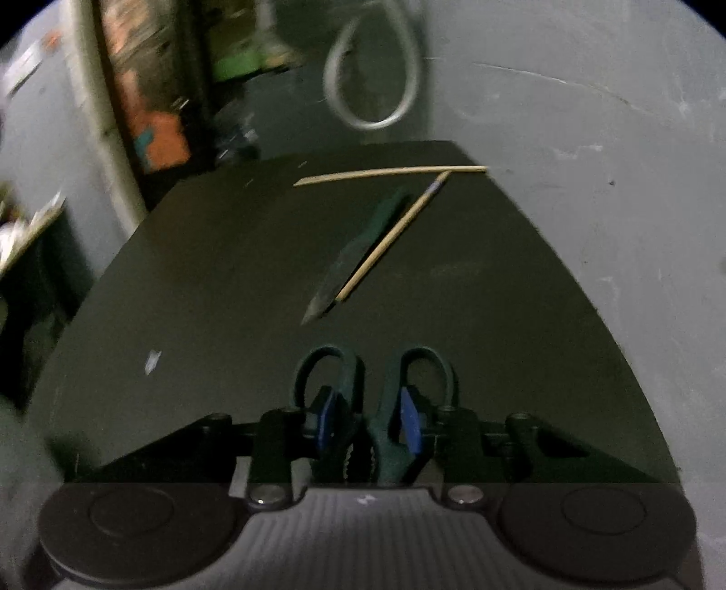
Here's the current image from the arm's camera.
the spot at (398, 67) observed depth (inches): 22
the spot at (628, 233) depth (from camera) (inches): 6
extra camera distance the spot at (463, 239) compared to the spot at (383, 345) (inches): 3
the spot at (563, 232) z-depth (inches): 10
